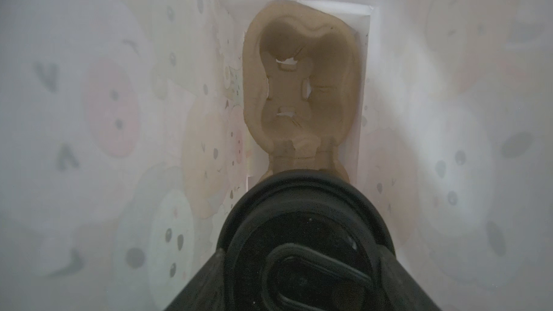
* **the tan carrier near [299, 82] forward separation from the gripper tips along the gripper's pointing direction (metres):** 0.16
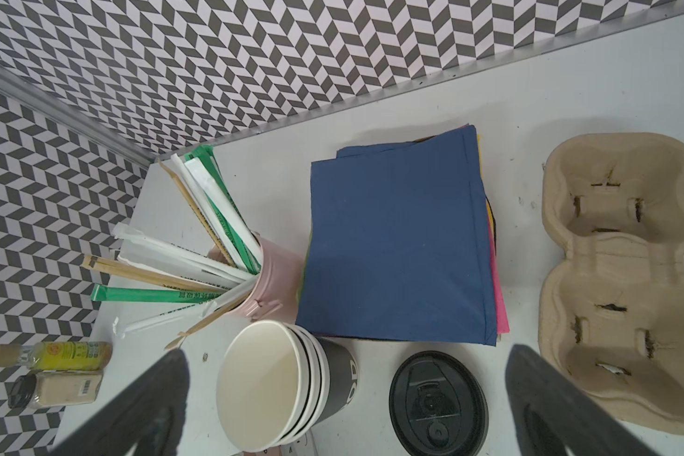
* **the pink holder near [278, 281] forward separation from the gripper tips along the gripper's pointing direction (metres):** 0.21
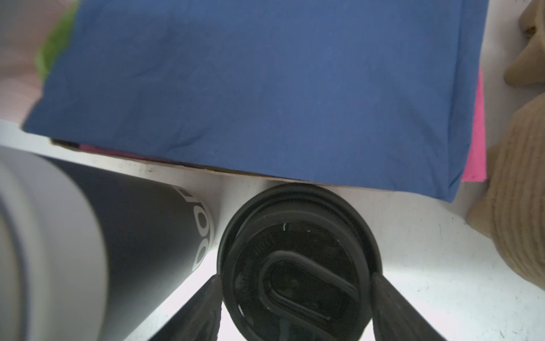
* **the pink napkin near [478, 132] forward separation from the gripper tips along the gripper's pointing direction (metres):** 0.03
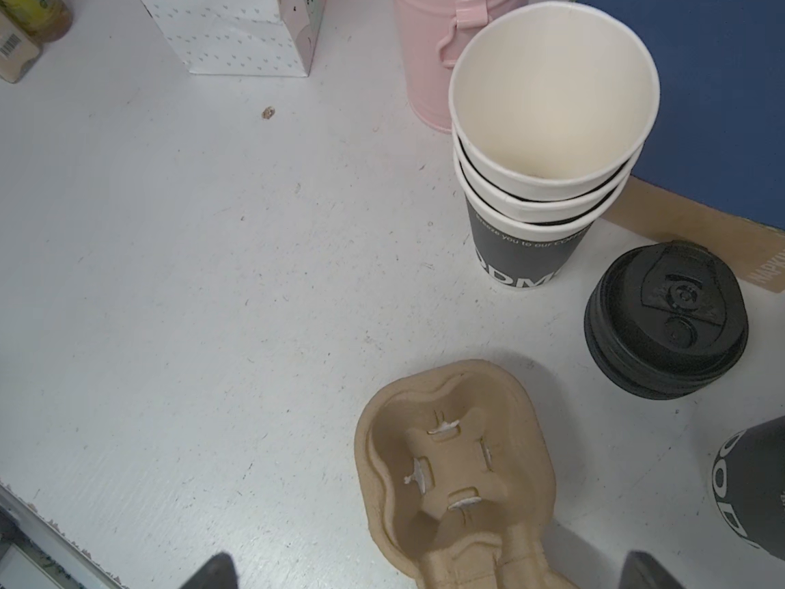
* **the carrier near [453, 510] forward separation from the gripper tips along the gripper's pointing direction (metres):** 0.13
